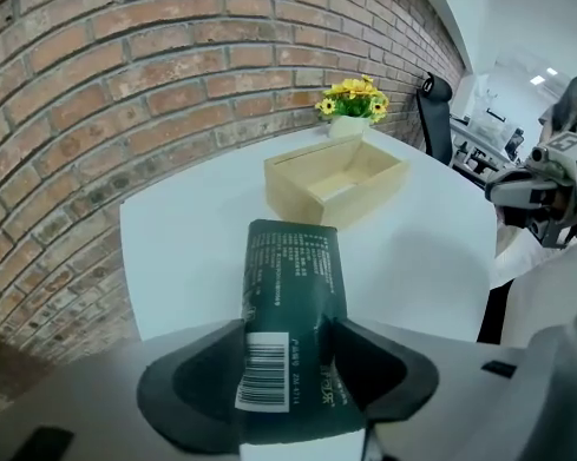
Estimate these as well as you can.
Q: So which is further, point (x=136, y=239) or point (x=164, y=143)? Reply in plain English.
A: Between point (x=136, y=239) and point (x=164, y=143), the more distant from the lens is point (x=164, y=143).
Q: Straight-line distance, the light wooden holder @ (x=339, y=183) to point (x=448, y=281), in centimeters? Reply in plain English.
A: As the crow flies, the light wooden holder @ (x=339, y=183) to point (x=448, y=281) is 25.5 cm.
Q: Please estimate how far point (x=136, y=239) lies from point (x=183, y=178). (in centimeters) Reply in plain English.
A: A string stretched from point (x=136, y=239) to point (x=183, y=178) would measure 17.0 cm.
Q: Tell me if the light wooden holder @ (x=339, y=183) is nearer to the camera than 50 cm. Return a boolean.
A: true
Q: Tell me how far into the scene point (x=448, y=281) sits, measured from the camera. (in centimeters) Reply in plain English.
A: From the look of it, point (x=448, y=281) is 20.2 cm from the camera.
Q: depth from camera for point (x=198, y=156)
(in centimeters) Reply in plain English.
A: Along the camera's viewing axis, point (x=198, y=156) is 38.2 cm out.
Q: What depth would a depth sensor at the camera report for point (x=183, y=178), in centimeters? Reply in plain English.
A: The camera sees point (x=183, y=178) at a depth of 35.4 cm.
